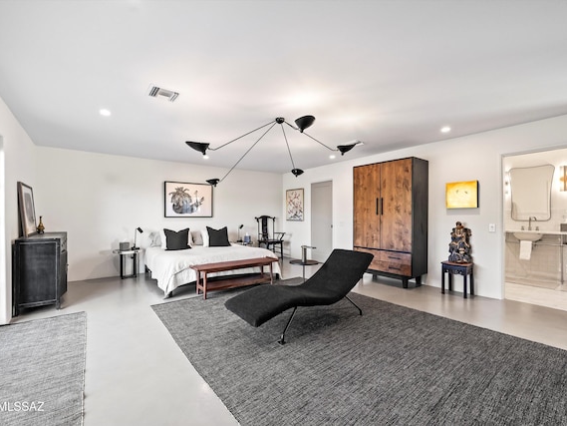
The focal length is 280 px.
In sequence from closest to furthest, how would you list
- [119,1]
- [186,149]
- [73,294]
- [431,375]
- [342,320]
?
[119,1], [431,375], [342,320], [73,294], [186,149]

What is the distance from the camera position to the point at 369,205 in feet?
17.5

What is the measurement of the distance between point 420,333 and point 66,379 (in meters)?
3.25

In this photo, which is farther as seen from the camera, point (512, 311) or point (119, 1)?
point (512, 311)

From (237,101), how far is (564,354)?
3946 mm

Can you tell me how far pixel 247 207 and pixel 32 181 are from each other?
14.7ft

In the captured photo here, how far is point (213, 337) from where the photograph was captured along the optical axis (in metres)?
2.87

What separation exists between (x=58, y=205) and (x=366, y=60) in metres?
5.75

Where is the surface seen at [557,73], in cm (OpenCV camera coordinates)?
(246, -125, 257)

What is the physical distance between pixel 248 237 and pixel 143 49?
5487mm

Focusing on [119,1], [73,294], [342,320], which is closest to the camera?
[119,1]

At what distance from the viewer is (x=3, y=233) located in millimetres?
2999

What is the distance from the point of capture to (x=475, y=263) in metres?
4.53

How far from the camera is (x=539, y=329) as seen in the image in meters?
3.14

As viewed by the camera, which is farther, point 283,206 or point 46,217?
point 283,206

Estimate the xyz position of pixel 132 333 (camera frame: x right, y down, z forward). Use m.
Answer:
(-1.63, 1.29, 2.94)

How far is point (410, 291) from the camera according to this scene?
182 inches

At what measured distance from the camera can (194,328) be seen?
309 cm

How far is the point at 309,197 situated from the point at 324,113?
422cm

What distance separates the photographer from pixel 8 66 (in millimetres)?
2295

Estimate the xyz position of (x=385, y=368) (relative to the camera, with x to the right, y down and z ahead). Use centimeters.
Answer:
(84, 128, 232)

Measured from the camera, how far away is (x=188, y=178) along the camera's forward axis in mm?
6619

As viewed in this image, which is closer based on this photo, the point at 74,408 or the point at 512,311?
the point at 74,408
